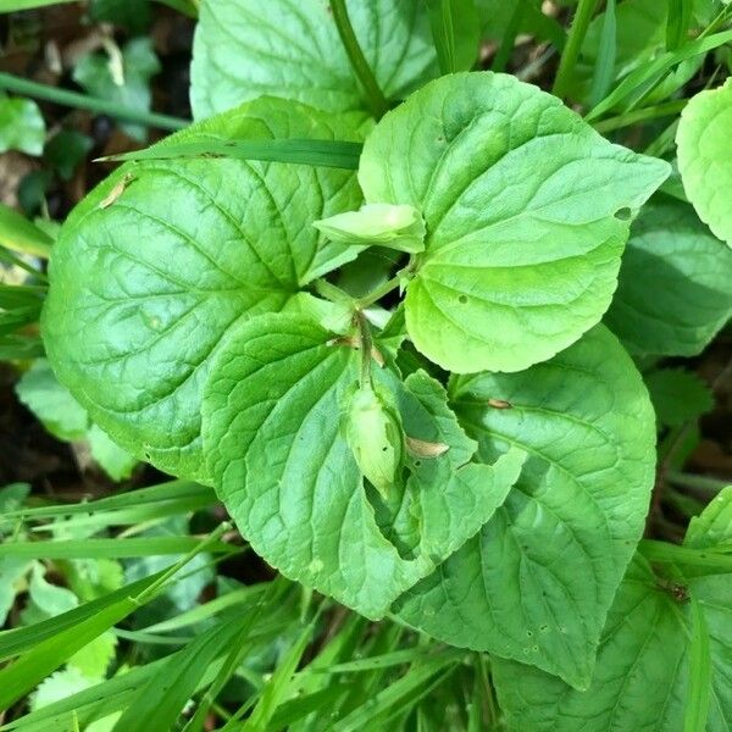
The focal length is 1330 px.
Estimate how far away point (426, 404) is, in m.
0.207
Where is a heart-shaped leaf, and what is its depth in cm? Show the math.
Pixel: (186, 271)
Opposite edges: (87, 406), (310, 110)
Size in the image = √((310 - 87)² + (406 - 110)²) = 371 px
True size ≈ 6.0 cm
Depth = focal length × true size / size in the image = 1330 × 6.0 / 371 = 21.5 cm
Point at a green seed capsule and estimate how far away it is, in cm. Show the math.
Pixel: (375, 438)
Opposite edges: (362, 387), (386, 497)
Size in the image = √((386 - 362)² + (497 - 387)²) = 113 px
True size ≈ 1.6 cm
Depth = focal length × true size / size in the image = 1330 × 1.6 / 113 = 18.8 cm
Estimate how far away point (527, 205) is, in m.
0.199
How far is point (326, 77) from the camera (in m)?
0.243
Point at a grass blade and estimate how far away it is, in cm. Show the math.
Pixel: (255, 151)
Opposite edges: (99, 159), (360, 151)
Size in the image = √((360 - 99)² + (159 - 151)²) = 261 px
True size ≈ 4.0 cm
Depth = focal length × true size / size in the image = 1330 × 4.0 / 261 = 20.4 cm
